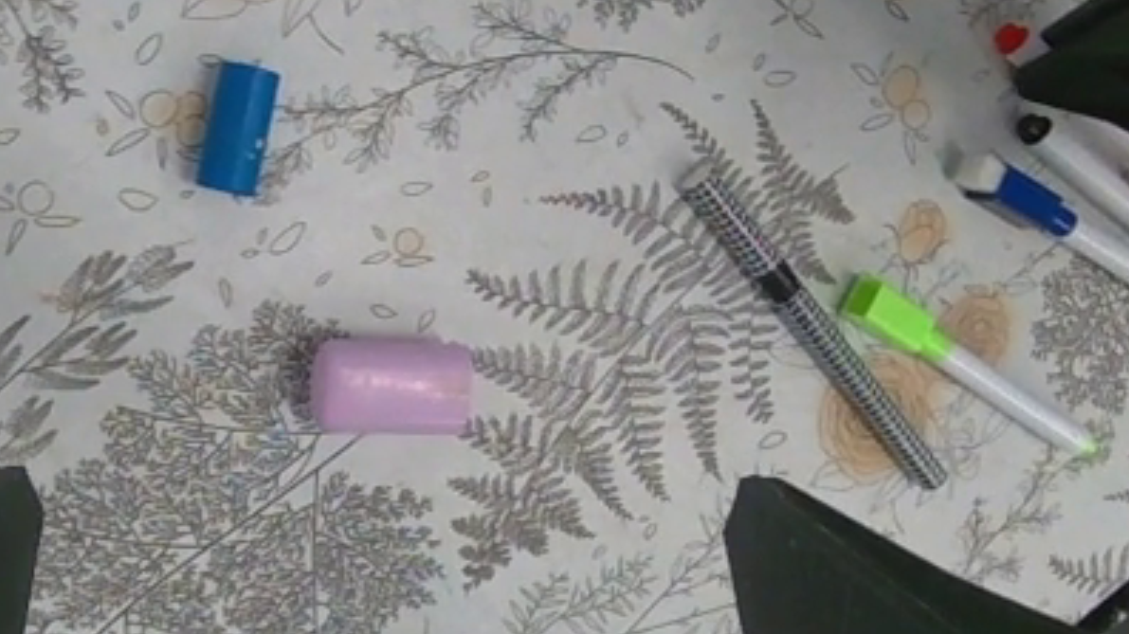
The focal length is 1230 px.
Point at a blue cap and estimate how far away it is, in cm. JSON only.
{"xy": [243, 83], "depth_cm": 29.2}
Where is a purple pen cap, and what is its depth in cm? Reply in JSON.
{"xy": [393, 382], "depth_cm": 30.7}
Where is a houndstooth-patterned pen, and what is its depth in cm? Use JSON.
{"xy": [703, 191], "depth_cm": 33.6}
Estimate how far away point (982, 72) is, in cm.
36.4
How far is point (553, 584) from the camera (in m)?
0.35
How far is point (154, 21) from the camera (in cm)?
29.5
